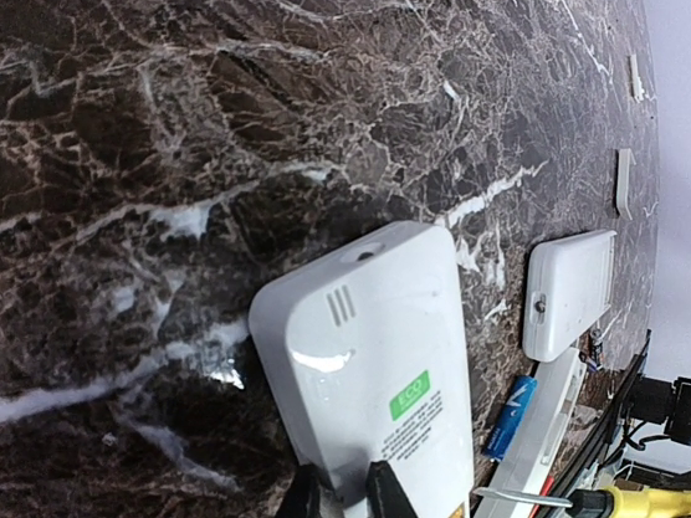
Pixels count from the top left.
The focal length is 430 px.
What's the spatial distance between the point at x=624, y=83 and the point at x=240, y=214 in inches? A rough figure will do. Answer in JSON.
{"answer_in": 16}
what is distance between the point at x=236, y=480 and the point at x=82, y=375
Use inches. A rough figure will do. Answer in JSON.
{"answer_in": 2}
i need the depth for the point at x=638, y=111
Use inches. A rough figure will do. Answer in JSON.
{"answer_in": 15}
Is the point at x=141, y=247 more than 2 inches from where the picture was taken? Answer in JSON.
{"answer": true}
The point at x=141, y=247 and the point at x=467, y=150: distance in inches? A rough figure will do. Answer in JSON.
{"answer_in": 4}
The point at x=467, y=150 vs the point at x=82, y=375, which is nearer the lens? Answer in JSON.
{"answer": "point at x=82, y=375"}
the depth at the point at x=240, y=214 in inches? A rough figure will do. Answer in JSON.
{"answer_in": 3}
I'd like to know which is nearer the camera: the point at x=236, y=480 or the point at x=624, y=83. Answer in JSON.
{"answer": "point at x=236, y=480"}
